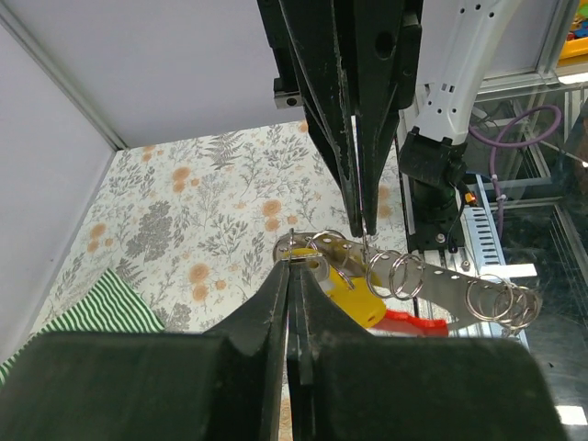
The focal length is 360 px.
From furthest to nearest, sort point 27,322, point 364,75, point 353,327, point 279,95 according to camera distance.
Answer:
point 27,322
point 279,95
point 364,75
point 353,327

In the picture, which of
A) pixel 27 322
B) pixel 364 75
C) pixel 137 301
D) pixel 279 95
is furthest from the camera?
pixel 27 322

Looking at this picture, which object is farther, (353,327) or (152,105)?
(152,105)

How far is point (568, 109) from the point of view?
65.8 centimetres

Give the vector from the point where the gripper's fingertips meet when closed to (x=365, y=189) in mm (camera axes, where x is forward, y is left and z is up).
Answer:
(11, -35, 34)

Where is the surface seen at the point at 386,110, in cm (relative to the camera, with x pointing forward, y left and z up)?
(16.6, -4.2, 5.3)

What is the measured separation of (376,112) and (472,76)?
0.38 m

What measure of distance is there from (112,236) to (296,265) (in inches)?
29.21

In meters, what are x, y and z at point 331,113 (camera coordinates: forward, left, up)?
(0.153, -0.015, 0.048)

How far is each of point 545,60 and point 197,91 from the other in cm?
73.7

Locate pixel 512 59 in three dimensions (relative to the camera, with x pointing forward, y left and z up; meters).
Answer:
(0.718, -0.440, 0.337)

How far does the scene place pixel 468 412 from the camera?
0.096 ft

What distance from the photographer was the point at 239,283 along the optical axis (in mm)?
616

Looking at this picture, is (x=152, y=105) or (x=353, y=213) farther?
(x=152, y=105)

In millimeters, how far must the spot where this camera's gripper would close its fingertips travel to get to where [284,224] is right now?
515

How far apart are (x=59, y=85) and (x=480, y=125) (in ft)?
3.04

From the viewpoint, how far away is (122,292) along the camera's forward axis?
654 millimetres

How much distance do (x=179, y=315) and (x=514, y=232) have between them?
1.829 feet

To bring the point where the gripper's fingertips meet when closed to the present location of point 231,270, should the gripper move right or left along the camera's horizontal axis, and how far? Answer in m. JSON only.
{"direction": "left", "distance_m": 0.110}

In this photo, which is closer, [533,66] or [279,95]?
[279,95]

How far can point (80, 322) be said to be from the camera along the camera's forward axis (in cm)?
64.3

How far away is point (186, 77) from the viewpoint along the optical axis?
80.6 cm

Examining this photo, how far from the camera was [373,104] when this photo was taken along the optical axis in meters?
0.15

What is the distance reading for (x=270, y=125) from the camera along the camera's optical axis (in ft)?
2.76

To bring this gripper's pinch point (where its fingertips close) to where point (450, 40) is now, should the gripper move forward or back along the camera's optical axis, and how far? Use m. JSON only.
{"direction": "forward", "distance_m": 0.295}

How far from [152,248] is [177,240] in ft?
0.19

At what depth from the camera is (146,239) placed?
733 mm
